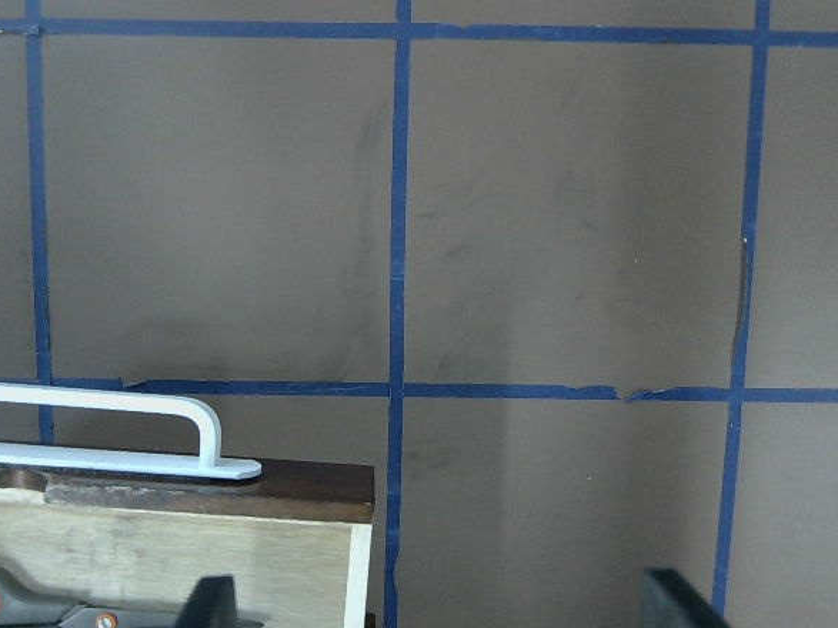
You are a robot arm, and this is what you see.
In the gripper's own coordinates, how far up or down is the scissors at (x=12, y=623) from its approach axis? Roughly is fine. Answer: Down by 10 centimetres
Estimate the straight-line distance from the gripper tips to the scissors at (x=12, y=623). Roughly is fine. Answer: Roughly 29 centimetres
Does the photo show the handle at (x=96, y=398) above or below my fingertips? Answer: Above
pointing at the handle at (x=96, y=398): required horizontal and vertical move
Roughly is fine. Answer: Left by 15 centimetres, up by 2 centimetres
